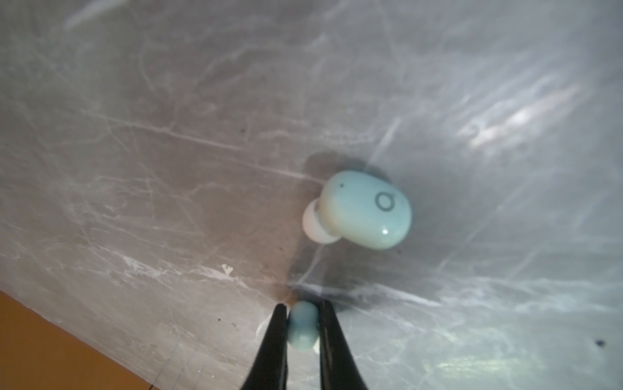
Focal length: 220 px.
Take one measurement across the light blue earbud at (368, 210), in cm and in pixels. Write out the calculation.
Actual size ~ 2.5 cm
Edges: (309, 204), (411, 215)
Size in the image = sqrt((411 - 309)**2 + (215 - 204)**2) = 103 px
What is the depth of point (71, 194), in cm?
10.5
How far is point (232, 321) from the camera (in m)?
0.130
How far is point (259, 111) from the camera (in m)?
0.056
